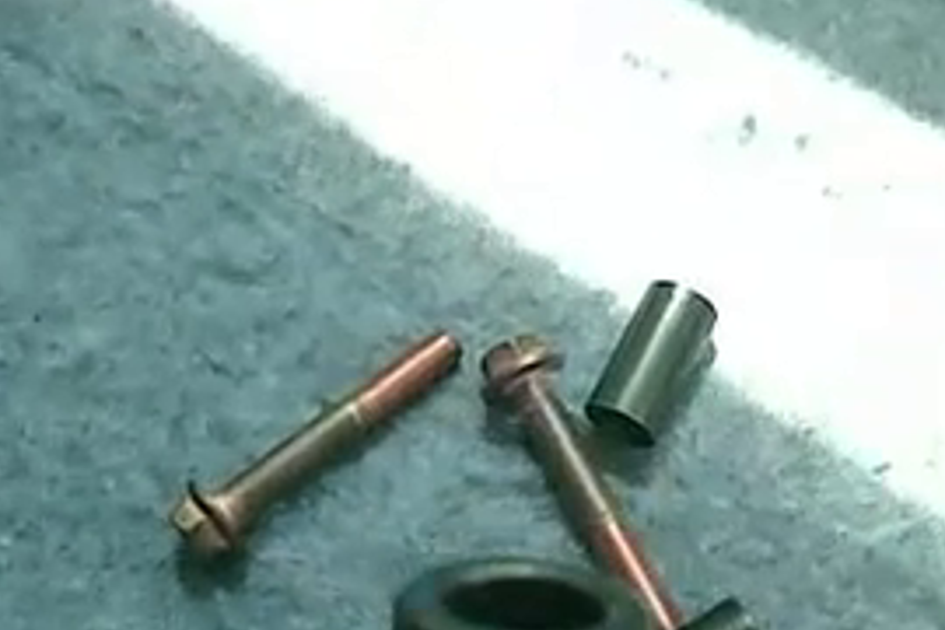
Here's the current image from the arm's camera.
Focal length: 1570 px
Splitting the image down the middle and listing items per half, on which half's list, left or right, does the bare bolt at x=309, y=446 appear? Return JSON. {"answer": "left"}
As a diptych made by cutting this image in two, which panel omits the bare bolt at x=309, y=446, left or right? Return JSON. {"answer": "right"}
